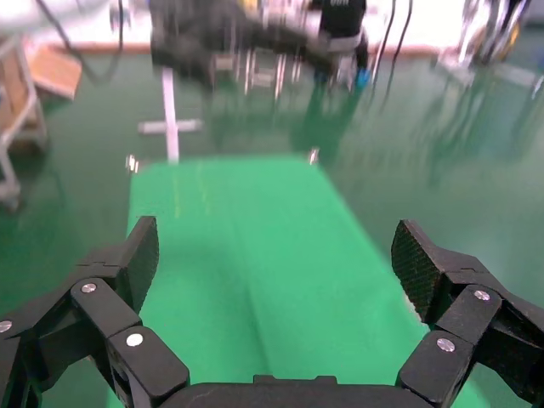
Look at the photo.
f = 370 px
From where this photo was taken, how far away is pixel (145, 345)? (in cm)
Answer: Roughly 7.9 centimetres from the viewpoint.
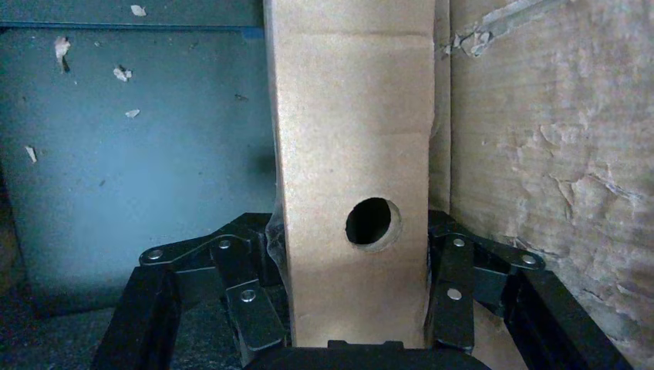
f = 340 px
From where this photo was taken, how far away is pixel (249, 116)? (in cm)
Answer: Roughly 23.2 centimetres from the viewpoint.
